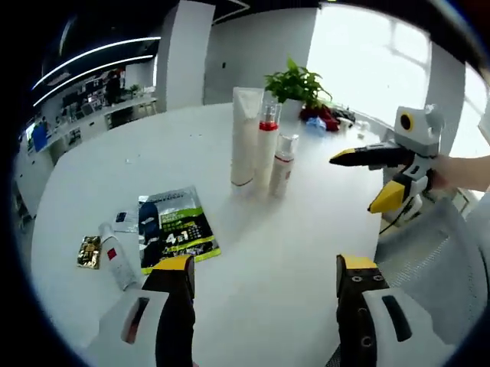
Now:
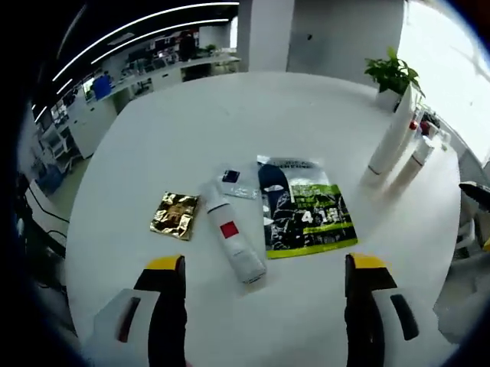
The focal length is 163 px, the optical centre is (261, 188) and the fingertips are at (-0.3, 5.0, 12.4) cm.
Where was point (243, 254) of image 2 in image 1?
[118, 270]
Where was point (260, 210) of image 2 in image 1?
[138, 239]
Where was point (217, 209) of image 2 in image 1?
[105, 241]
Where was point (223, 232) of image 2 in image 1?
[109, 257]
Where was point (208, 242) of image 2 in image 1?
[107, 267]
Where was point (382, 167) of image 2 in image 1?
[242, 178]
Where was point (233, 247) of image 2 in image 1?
[113, 266]
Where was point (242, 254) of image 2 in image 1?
[118, 270]
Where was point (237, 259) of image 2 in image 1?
[116, 274]
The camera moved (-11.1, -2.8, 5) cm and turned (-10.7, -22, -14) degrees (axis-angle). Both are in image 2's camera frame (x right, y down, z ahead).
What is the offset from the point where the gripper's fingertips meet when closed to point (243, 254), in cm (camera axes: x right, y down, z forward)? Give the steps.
Match in image 1: (118, 270)
Lens distortion: too large to triangulate
Depth by eye ≈ 13.8 cm
Right of the camera ≈ -1.7 cm
Down from the camera ≈ 6.1 cm
From the fingertips = (right, down, depth) - fingertips = (-1.7, 6.1, 13.8) - (-0.3, 5.0, 12.4) = (-1.4, 1.1, 1.4) cm
Between the fingers? maybe
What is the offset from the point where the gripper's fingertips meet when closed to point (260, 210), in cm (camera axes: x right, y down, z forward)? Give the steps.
Match in image 1: (138, 239)
Lens distortion: too large to triangulate
Depth by eye ≈ 20.1 cm
Right of the camera = (x - centre x) · depth / focal length = (260 - 261) · 20.1 / 163 = -0.1 cm
Down from the camera = (y - centre y) · depth / focal length = (210 - 188) · 20.1 / 163 = 2.7 cm
From the fingertips = (right, down, depth) - fingertips = (-0.1, 2.7, 20.1) - (-0.3, 5.0, 12.4) = (0.2, -2.3, 7.7) cm
Between the fingers? no
